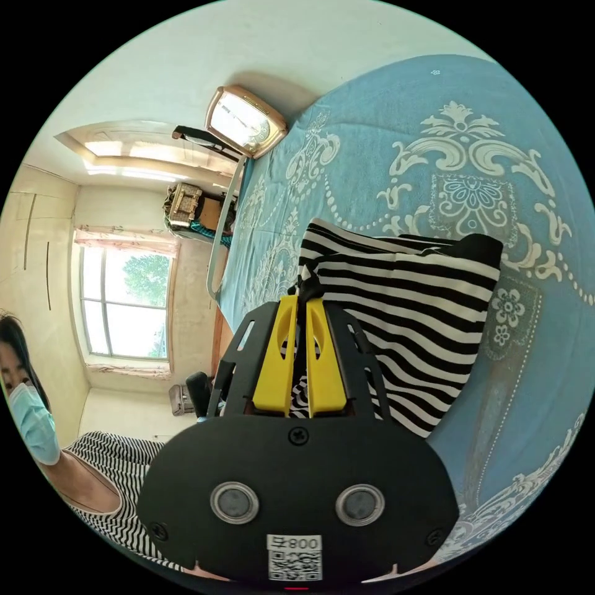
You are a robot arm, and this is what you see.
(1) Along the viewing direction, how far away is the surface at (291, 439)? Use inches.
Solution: Approximately 1.7 inches.
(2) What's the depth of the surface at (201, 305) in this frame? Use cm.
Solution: Approximately 309.5 centimetres.
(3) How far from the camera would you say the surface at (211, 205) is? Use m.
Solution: Approximately 1.979 metres.
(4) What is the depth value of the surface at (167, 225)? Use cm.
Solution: Approximately 181.0 centimetres.
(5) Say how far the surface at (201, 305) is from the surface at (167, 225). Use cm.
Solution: Approximately 170.8 centimetres.
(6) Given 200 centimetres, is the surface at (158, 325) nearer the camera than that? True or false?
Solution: False.
